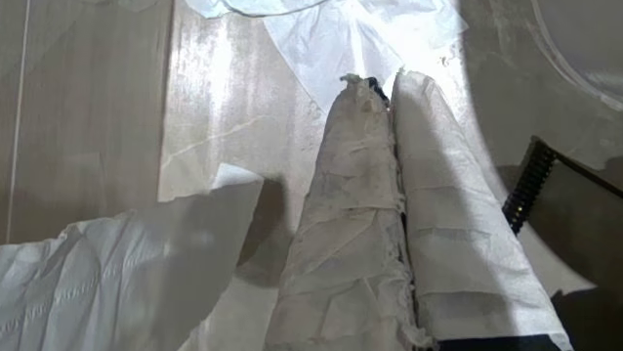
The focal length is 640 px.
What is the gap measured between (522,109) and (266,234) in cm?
27.4

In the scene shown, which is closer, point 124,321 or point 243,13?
point 124,321

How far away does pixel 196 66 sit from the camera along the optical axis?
0.619 metres

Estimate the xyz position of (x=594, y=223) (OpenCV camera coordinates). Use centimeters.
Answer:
(26.7, 4.4, 60.1)

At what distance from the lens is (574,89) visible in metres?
0.607

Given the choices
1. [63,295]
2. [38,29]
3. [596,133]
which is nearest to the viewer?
[63,295]

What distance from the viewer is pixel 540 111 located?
1.992 ft

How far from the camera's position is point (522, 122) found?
607 mm

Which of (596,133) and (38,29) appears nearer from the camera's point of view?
(38,29)

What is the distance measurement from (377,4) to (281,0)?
9.2 cm

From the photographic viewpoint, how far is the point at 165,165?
0.623 m

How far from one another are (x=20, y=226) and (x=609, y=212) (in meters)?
0.506

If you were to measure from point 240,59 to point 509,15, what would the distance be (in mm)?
264

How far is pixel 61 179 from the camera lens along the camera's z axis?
417 mm

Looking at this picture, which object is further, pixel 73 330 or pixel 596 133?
pixel 596 133

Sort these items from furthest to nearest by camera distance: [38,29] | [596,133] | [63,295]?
1. [596,133]
2. [38,29]
3. [63,295]

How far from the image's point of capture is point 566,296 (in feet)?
1.941

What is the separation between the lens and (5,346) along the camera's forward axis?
169mm

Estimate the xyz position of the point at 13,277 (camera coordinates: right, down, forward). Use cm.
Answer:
(-7.7, 2.6, 16.8)

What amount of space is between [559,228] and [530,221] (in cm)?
2.8

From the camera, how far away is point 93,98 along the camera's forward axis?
0.451 meters

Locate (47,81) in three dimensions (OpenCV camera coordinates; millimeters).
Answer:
(-158, -57, 383)

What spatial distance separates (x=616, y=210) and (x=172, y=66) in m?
0.449
